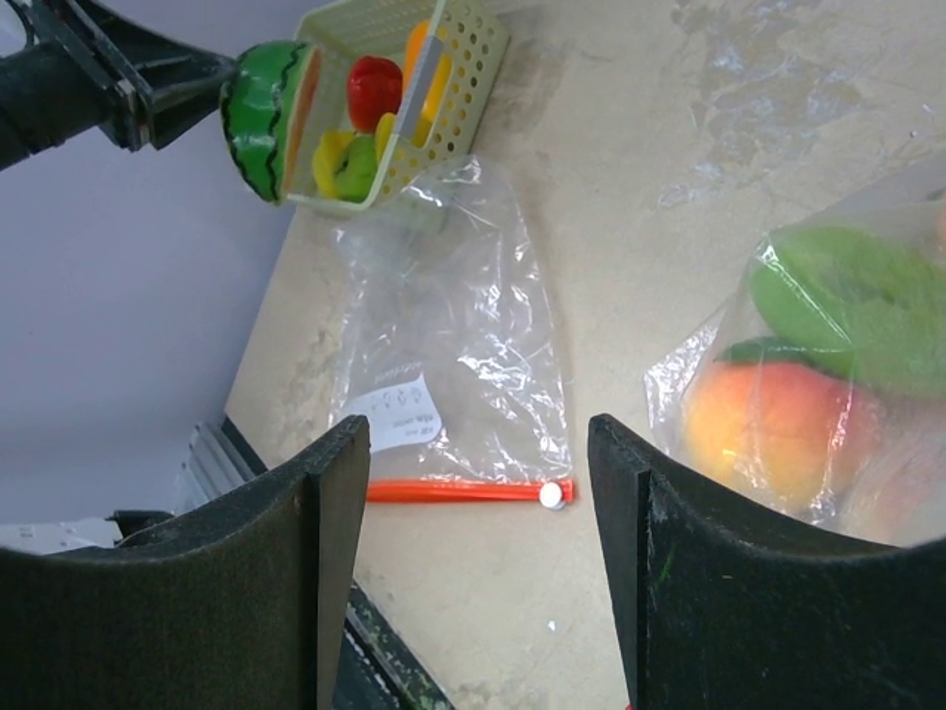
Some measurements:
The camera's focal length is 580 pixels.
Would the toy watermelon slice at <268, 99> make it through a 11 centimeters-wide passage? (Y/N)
Y
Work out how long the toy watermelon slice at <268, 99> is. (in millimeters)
approx. 110 millimeters
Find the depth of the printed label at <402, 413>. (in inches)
approx. 19.3 inches
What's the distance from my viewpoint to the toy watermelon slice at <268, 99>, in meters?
approx. 0.448 meters
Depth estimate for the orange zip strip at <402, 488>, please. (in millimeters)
approx. 458 millimeters
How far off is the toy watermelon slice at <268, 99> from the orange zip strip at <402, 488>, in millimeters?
approx. 321 millimeters
